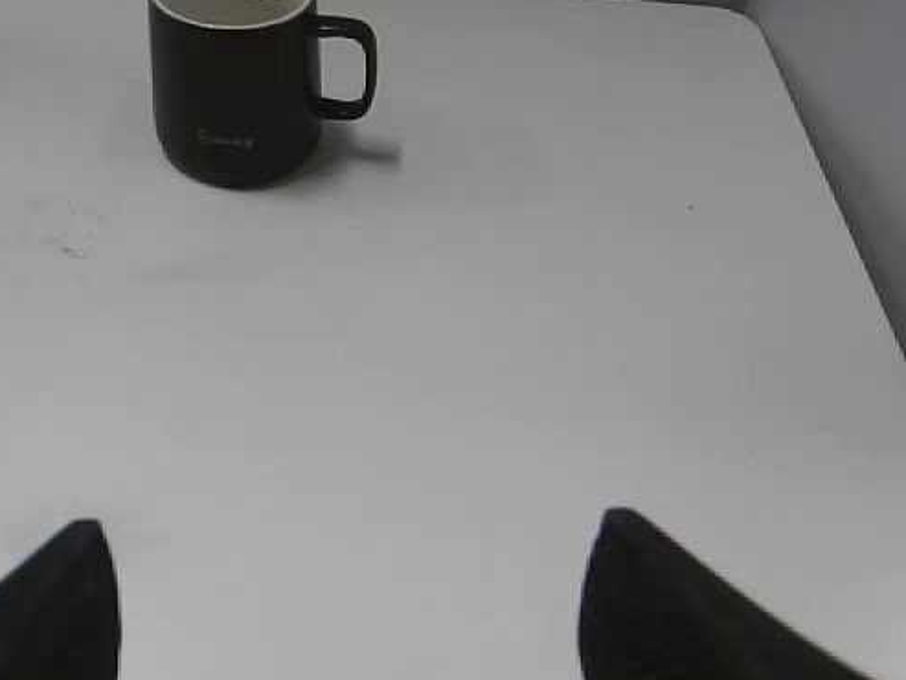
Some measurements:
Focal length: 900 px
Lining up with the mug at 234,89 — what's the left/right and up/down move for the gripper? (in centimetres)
left: 5.2 centimetres, then up: 3.1 centimetres
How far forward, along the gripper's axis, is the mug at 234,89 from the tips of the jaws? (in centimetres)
35.7 centimetres
